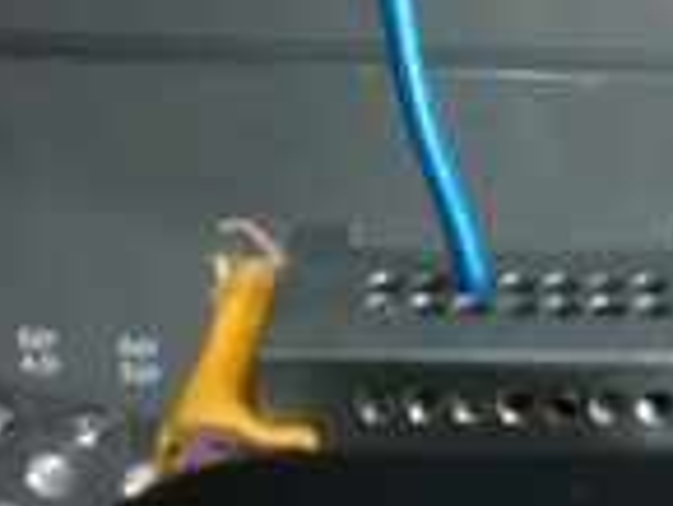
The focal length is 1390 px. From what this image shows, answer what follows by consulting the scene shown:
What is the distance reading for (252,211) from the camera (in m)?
0.236

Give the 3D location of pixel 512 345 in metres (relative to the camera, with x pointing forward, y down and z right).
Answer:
(0.115, 0.008, 0.015)

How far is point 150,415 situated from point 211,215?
41mm

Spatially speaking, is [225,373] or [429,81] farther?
[429,81]

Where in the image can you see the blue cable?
(401, 6)

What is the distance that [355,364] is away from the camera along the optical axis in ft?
0.384

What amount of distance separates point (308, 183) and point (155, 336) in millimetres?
43

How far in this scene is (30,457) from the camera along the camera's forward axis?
0.269 meters

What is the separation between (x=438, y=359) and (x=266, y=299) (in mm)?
23

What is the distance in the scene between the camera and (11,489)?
0.896 ft

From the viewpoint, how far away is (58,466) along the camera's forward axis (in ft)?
0.878

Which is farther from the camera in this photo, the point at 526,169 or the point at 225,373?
the point at 526,169

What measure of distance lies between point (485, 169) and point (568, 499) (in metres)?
0.137

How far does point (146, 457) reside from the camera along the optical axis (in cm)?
26.0

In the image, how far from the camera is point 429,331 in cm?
11.9

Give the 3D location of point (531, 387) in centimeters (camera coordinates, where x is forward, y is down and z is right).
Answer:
(11.5, 1.1, 1.6)

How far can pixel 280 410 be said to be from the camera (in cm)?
12.1
